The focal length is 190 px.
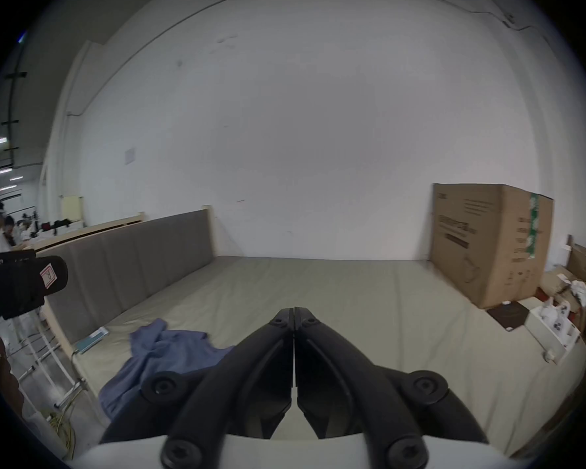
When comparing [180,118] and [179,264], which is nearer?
[179,264]

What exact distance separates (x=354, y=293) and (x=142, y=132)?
221.2 centimetres

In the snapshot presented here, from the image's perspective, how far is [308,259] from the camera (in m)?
1.19

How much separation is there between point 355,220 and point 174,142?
152.2cm

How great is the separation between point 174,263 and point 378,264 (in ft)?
3.88

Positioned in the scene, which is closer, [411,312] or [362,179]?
[411,312]

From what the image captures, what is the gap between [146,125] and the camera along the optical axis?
1233mm

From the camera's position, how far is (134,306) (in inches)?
24.00

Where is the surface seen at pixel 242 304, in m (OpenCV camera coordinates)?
(-0.204, 0.281, 0.700)

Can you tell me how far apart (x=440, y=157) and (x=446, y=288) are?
79.1 centimetres

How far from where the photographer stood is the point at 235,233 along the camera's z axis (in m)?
1.29

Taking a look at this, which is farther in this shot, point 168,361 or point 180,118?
point 180,118

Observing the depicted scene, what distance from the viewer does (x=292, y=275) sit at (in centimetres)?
96.6

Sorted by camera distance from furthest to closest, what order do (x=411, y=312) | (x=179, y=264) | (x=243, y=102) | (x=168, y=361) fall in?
(x=243, y=102) → (x=179, y=264) → (x=411, y=312) → (x=168, y=361)

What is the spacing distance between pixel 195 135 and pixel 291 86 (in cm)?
78.7

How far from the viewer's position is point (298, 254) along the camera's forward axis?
1219 millimetres

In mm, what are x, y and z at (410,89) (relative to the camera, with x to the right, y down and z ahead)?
(748, -920, 790)

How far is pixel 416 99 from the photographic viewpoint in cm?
80.1

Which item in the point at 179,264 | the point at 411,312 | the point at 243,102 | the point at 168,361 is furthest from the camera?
the point at 243,102

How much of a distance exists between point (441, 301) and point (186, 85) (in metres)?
2.22

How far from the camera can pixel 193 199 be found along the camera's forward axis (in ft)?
4.26

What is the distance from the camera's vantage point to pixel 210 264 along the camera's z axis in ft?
3.84

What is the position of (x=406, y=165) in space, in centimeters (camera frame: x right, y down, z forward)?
(68.1, -41.5, 94.4)
